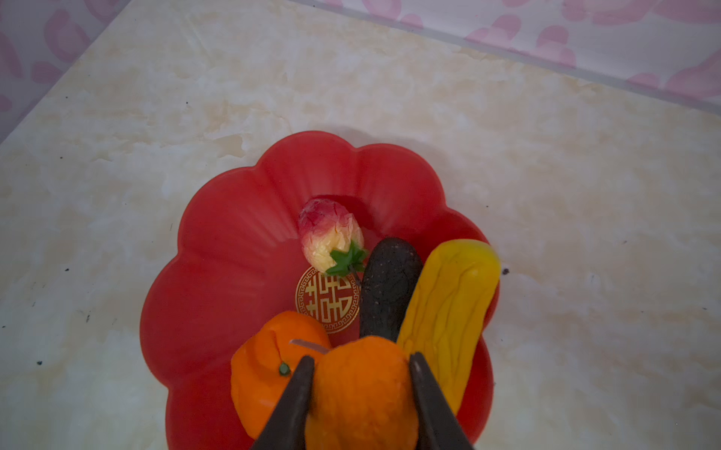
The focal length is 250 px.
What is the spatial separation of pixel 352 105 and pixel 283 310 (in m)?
0.219

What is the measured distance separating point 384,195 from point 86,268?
298 mm

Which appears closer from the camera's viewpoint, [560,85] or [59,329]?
[59,329]

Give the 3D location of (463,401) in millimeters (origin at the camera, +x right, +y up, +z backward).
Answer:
(68, -106, -162)

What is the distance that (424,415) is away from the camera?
6.7 cm

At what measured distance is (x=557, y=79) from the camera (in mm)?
289

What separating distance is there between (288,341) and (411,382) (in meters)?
0.099

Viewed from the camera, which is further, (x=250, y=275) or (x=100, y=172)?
(x=100, y=172)

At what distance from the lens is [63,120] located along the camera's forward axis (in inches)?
12.02

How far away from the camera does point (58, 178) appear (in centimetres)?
28.0

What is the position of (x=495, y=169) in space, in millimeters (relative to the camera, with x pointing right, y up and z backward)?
(141, 54, -259)

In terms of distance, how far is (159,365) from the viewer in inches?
6.77

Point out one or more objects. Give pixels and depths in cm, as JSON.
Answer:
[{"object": "big orange", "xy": [261, 374], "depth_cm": 14.7}, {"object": "bowl", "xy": [233, 254], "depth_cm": 22.1}, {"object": "avocado", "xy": [389, 287], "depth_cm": 17.8}, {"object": "yellow fruit", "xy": [449, 312], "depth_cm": 15.2}, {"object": "small orange", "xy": [363, 392], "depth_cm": 8.1}]

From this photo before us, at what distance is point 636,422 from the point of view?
7.51 inches

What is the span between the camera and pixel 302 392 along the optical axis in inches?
2.94

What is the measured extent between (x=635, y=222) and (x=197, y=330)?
1.291 feet

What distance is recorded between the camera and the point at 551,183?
25.1 centimetres

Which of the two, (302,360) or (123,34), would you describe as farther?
(123,34)
